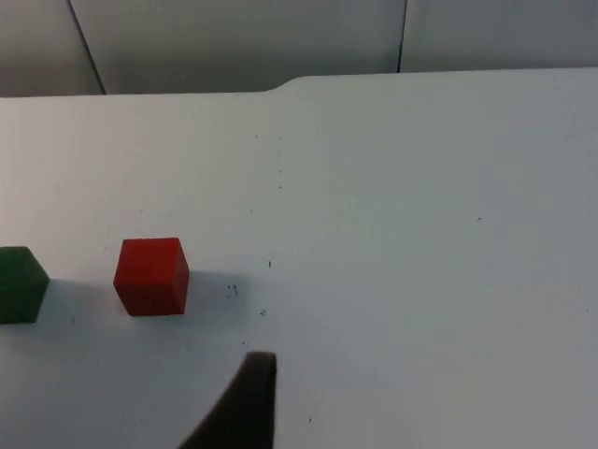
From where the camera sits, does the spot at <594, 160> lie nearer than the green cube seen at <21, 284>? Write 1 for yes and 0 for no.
0

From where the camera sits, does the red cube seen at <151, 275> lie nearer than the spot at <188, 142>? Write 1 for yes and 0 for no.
1

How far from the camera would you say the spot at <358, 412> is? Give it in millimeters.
Around 448 millimeters.

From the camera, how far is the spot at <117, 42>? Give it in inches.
29.3 inches, roughly.

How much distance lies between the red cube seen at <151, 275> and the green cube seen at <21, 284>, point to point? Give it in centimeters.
Roughly 11.4 centimeters in a straight line.

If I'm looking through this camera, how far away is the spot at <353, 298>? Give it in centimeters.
It's 51.4 centimeters away.

